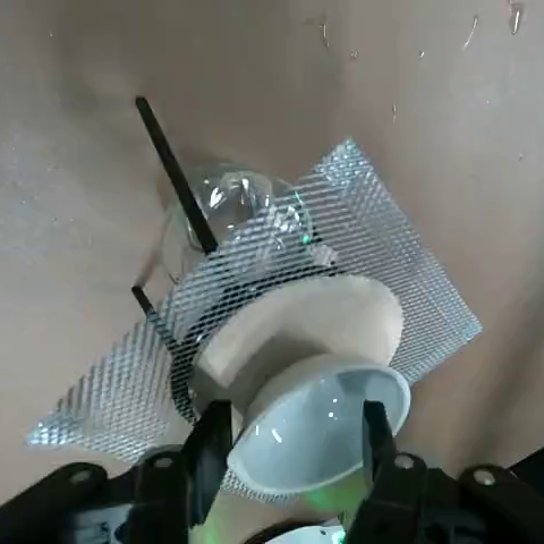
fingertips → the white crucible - 1.1cm
